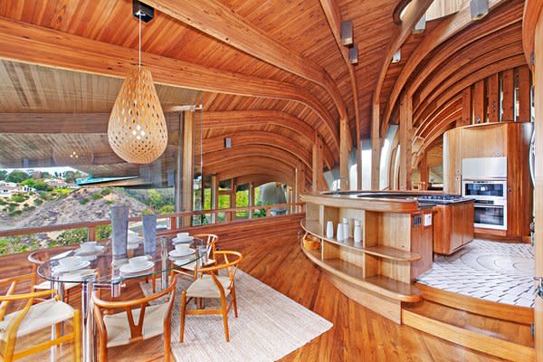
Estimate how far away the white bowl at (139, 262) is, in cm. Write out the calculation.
Edge pixels: (128, 263), (148, 260)
True size ≈ 16.7 cm
Apparent size = √((148 − 128)² + (263 − 260)²) = 20 px
Focal length ≈ 260 px
Depth = focal length × true size / apparent size = 260 × 16.7 / 20 = 217.1 cm
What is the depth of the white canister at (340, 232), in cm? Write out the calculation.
Edge pixels: (340, 222), (340, 241)
True size ≈ 25.6 cm
Apparent size = 241 − 222 = 19 px
Depth = focal length × true size / apparent size = 260 × 25.6 / 19 = 350.3 cm
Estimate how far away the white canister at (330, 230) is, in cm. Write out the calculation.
Edge pixels: (329, 220), (329, 239)
True size ≈ 26.0 cm
Apparent size = 239 − 220 = 19 px
Depth = focal length × true size / apparent size = 260 × 26.0 / 19 = 355.8 cm
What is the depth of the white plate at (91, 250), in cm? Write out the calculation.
Edge pixels: (75, 252), (104, 249)
True size ≈ 28.5 cm
Apparent size = √((104 − 75)² + (252 − 249)²) = 29 px
Depth = focal length × true size / apparent size = 260 × 28.5 / 29 = 255.5 cm
